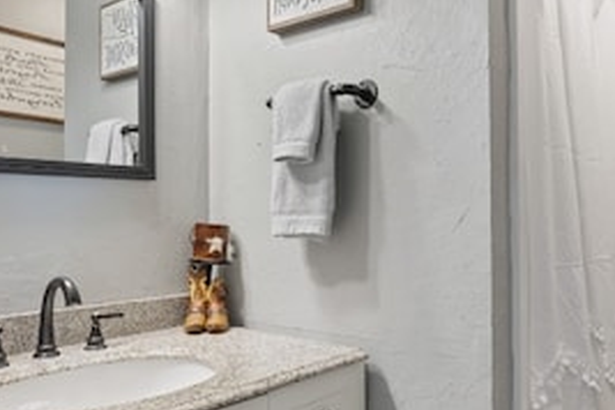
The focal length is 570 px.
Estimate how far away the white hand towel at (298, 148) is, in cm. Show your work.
Opposite edges: (302, 80), (302, 237)
Actual size ≈ 36.7 cm
Size in the image = 237 − 80 = 157 px
Depth = focal length × actual size / size in the image = 570 × 36.7 / 157 = 133.2 cm
